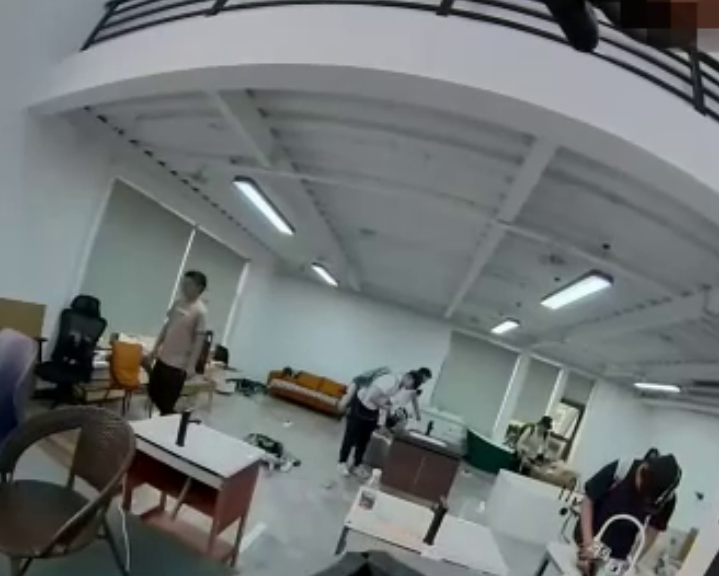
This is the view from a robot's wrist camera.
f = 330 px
Question: Looking at this photo, what's the depth of pixel [307, 139]? I need it in m.
Answer: 2.73 m

Question: Estimate how far pixel [643, 187] lies from pixel [323, 143] in the physical scene. I need it in m.
Answer: 2.27 m

Question: Which of the two, pixel [525, 141] or pixel [323, 143], is further from the camera?
Answer: Pixel [323, 143]

